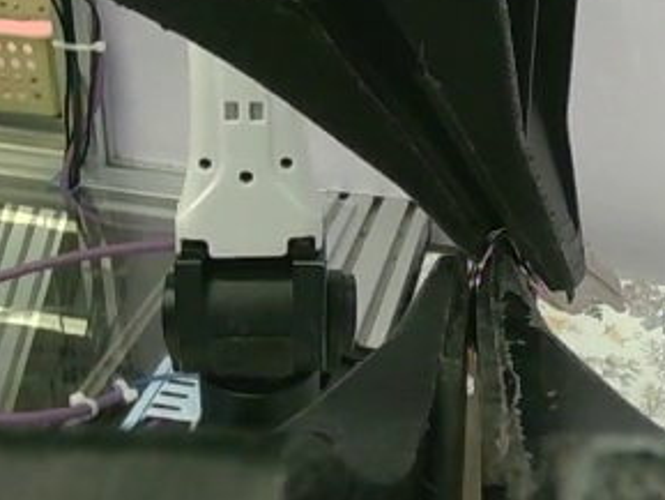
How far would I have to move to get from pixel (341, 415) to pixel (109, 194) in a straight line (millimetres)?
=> 728 millimetres
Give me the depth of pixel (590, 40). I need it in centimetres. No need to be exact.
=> 66 centimetres
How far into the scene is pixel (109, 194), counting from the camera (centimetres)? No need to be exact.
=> 79 centimetres
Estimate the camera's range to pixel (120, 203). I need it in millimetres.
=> 781 millimetres
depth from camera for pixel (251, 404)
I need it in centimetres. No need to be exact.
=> 46 centimetres
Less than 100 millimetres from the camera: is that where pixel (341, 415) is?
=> yes
